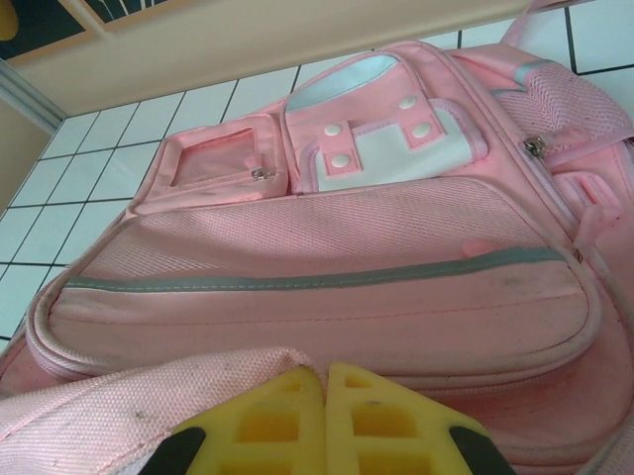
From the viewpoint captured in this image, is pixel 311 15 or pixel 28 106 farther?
pixel 28 106

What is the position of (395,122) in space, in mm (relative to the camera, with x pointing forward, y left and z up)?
(290, -59, 89)

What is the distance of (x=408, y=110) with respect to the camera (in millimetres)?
292

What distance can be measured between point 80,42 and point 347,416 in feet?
2.382

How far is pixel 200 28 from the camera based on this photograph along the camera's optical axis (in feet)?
1.747

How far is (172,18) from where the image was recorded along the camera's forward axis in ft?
1.730

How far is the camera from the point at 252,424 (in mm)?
70

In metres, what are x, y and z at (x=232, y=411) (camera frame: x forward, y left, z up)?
(0.069, 0.015, -0.030)

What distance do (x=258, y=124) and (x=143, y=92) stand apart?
16.32 inches

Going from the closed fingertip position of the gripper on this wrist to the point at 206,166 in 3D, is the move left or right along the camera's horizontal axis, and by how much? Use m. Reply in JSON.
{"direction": "left", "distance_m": 0.100}

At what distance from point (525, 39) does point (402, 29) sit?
14.3 cm

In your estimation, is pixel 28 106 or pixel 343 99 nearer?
pixel 343 99

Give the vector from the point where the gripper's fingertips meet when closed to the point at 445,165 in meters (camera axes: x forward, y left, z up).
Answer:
(0.162, -0.082, 0.084)

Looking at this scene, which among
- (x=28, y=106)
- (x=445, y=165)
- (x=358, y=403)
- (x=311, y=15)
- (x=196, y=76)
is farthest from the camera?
(x=28, y=106)

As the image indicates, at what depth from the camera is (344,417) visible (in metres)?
0.066

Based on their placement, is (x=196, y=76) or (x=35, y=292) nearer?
(x=35, y=292)

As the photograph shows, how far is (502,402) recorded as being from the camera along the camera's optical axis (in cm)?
12.9

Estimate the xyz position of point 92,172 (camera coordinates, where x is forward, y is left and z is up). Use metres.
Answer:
(0.590, 0.341, 0.105)

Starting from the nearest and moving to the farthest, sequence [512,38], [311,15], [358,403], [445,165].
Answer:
1. [358,403]
2. [445,165]
3. [512,38]
4. [311,15]

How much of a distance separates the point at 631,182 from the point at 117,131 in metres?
0.658

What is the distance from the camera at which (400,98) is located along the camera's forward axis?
30.4 cm

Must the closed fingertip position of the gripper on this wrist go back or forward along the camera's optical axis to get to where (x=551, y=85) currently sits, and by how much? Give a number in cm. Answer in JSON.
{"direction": "forward", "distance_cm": 18.0}

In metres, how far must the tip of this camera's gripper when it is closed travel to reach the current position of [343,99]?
0.288

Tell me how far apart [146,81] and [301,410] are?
0.697 metres

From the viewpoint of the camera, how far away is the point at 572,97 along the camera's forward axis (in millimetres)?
262

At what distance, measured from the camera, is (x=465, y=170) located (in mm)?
252
